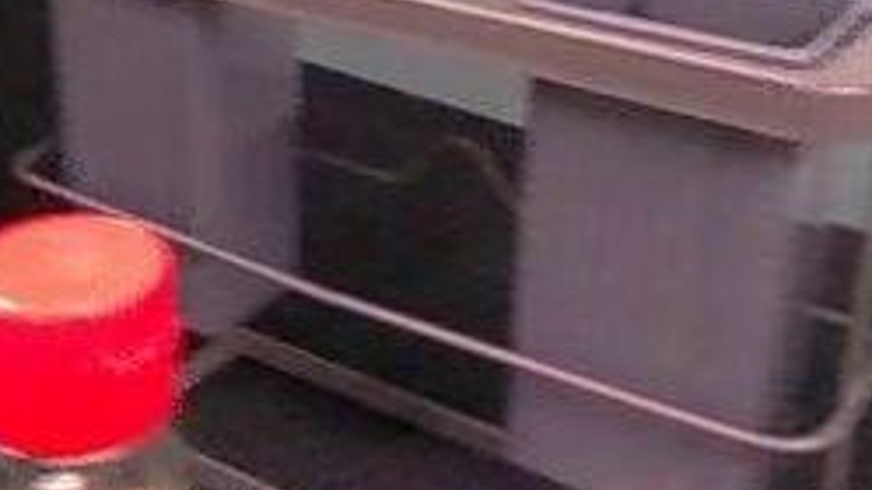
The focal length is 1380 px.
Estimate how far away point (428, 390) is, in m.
0.449
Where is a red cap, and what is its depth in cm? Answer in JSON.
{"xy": [68, 302], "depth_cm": 18.9}
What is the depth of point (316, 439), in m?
0.424
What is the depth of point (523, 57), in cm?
29.4
